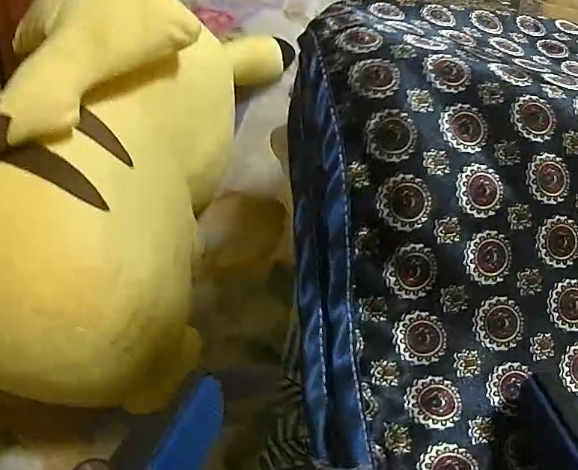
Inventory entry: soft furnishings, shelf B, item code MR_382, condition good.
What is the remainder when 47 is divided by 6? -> Five
Determine whether pixel [542, 357] or pixel [101, 164] is closer to the camera. -> Pixel [542, 357]
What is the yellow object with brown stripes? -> A plush toy
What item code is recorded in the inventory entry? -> The recorded item code is MR_382.
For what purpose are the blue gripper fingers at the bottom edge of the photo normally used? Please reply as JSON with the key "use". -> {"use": "grasping and holding objects"}
Quick one: depth of pixel [575, 88]? -> ~129 mm
How far back from the lens is pixel [45, 117]? -> ~257 mm
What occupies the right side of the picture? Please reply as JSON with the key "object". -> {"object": "shiny dark fabric item with a medallion pattern"}
